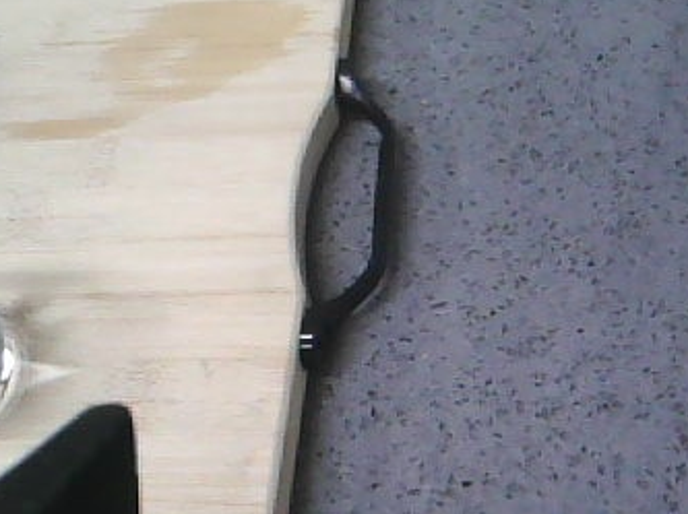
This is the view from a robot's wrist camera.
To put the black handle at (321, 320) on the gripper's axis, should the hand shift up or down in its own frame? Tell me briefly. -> You'd move down.
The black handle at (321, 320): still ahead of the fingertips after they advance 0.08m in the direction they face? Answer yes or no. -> Yes
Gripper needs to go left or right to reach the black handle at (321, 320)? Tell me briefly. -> Left!
